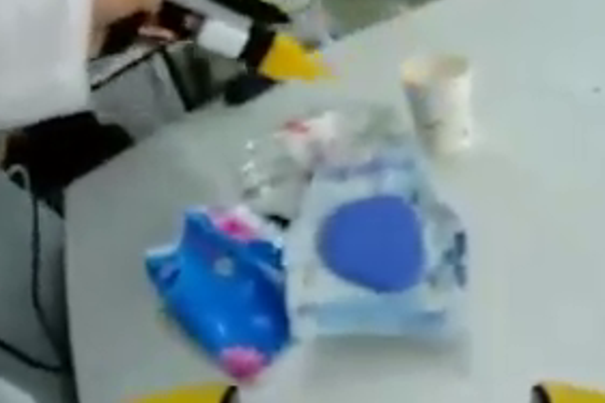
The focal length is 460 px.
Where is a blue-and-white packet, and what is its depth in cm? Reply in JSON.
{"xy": [377, 246], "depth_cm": 32.3}
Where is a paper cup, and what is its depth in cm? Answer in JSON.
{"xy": [438, 100], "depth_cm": 39.3}
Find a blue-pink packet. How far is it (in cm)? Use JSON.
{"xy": [216, 289], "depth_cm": 30.2}
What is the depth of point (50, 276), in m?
0.424
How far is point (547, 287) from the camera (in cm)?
28.0
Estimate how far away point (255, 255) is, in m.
0.319
